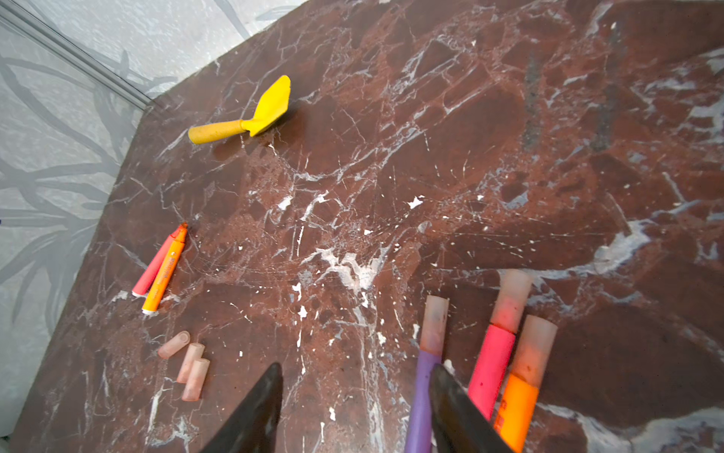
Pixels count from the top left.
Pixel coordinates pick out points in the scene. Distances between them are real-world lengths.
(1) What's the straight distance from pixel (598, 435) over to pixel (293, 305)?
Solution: about 225 mm
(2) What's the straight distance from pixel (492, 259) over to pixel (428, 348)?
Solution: about 75 mm
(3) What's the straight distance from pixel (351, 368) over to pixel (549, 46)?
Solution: about 302 mm
